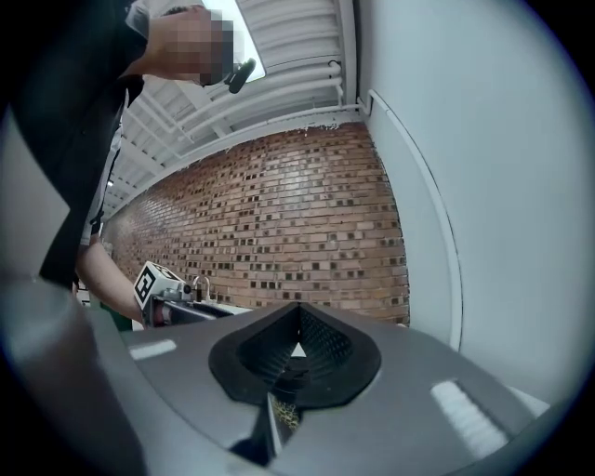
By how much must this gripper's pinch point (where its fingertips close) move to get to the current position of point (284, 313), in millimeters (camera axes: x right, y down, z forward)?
(-5, 4, -15)

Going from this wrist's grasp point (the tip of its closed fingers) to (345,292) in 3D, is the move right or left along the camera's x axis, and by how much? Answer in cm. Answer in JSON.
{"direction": "right", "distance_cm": 27.2}

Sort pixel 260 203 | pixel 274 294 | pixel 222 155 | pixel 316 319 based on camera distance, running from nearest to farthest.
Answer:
1. pixel 316 319
2. pixel 274 294
3. pixel 260 203
4. pixel 222 155

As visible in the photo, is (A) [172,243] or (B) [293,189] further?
(A) [172,243]

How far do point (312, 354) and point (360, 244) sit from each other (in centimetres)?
83.1

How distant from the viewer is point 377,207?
2.856 feet

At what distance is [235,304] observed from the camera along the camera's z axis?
890mm

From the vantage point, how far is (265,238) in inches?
38.57

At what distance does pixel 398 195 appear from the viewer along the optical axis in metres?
0.799

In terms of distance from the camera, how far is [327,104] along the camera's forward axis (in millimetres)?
1328

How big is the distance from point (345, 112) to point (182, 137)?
2007 mm

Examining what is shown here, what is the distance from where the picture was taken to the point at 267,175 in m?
1.147

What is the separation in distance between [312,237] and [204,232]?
3.211ft

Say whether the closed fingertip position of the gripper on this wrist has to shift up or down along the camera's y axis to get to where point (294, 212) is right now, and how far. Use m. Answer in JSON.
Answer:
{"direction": "up", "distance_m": 0.199}

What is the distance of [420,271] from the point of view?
0.587 metres

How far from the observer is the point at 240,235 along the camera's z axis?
103.3 centimetres

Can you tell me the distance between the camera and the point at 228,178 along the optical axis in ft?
4.120

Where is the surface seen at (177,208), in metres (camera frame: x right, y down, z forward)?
(-1.463, -0.288, 1.344)

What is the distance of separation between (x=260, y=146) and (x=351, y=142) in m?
0.895

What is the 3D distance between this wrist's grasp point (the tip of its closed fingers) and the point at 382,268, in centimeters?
84.1

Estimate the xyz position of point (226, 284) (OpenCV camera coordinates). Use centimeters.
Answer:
(-55.3, 38.9, 94.6)

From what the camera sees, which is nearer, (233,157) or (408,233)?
(408,233)

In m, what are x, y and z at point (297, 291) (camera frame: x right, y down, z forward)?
(-0.015, 0.363, 0.833)

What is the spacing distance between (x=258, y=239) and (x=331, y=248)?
51.1 cm

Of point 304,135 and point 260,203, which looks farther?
point 304,135

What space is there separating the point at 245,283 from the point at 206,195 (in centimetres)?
99.2

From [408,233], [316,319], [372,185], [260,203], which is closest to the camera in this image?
[316,319]
